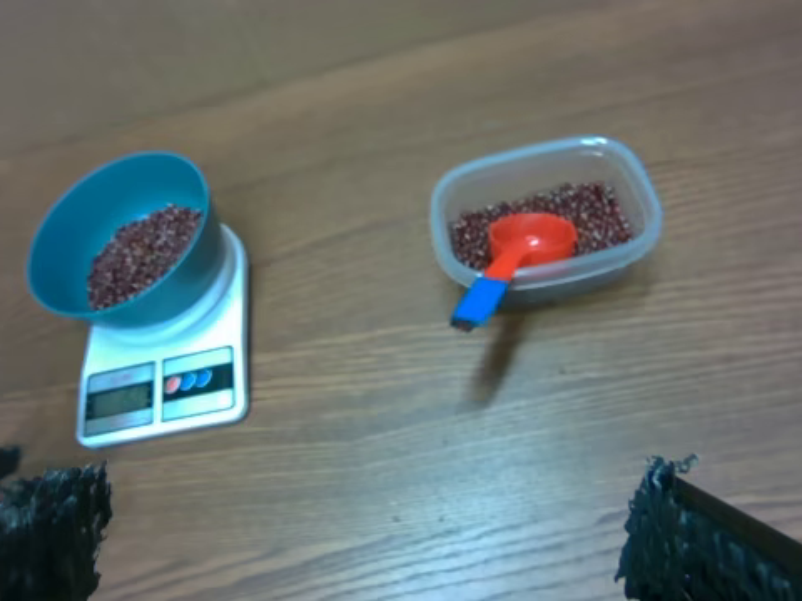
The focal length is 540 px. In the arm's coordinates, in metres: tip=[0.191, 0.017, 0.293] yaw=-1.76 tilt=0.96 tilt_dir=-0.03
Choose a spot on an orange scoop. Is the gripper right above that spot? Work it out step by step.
Orange scoop: at (532, 236)
Spot straight below the gripper: (473, 576)
Error right in the image ≈ 0.065 m
Error up in the image ≈ 0.232 m
Image right, in the arm's axes = (cos(yaw), sin(yaw)) = (cos(-1.76), sin(-1.76)) = (-0.188, -0.982)
Image up, in the arm's axes = (-sin(yaw), cos(yaw)) = (0.982, -0.188)
Move = error right × image right + error up × image up = 0.065 × (-0.188, -0.982) + 0.232 × (0.982, -0.188) = (0.216, -0.107) m
Target = tip + move = (0.191, 0.017) + (0.216, -0.107) = (0.407, -0.090) m
Distance to move = √(0.216² + (-0.107)²) = 0.241 m
Lined up (within 0.02 m)? 0.241 ≥ 0.02, so no
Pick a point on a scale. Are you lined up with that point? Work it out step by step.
Scale: at (164, 374)
Spot straight below the gripper: (473, 576)
Error right in the image ≈ -0.248 m
Error up in the image ≈ 0.154 m
Image right, in the arm's axes = (cos(yaw), sin(yaw)) = (cos(-1.76), sin(-1.76)) = (-0.188, -0.982)
Image up, in the arm's axes = (-sin(yaw), cos(yaw)) = (0.982, -0.188)
Move = error right × image right + error up × image up = -0.248 × (-0.188, -0.982) + 0.154 × (0.982, -0.188) = (0.198, 0.215) m
Target = tip + move = (0.191, 0.017) + (0.198, 0.215) = (0.389, 0.232) m
Distance to move = √(0.198² + 0.215²) = 0.292 m
Lined up (within 0.02 m)? 0.292 ≥ 0.02, so no
